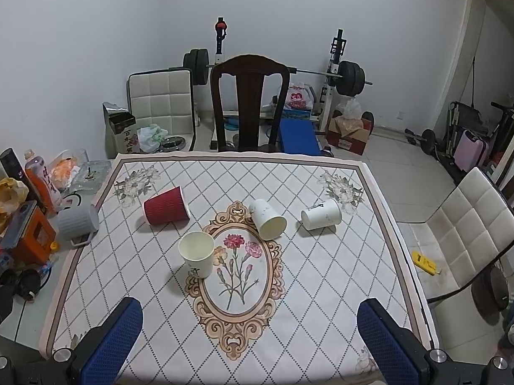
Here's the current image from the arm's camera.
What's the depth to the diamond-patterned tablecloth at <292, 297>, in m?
approximately 0.53m

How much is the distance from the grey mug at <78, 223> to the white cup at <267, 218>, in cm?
approximately 48cm

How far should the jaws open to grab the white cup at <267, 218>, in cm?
approximately 6cm

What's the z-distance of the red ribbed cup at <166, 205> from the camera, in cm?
approximately 60cm

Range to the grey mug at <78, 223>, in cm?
approximately 56cm

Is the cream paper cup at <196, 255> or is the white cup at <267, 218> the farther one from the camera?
the white cup

